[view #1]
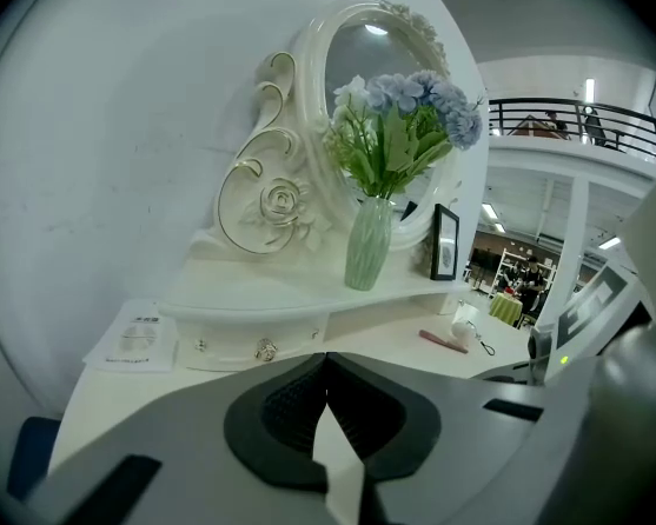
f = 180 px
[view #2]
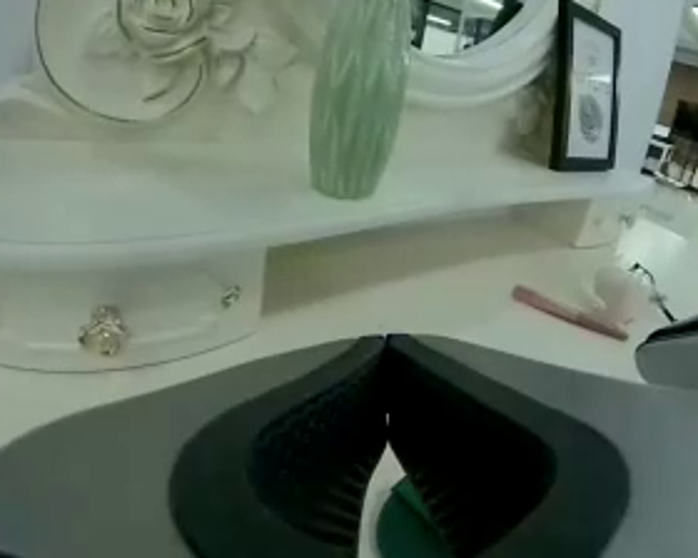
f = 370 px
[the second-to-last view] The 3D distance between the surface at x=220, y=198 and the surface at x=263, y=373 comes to 220 mm.
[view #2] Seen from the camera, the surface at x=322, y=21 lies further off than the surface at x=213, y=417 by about 150 mm.
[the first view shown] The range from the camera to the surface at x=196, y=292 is 150 mm.
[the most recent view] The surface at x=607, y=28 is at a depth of 353 mm.
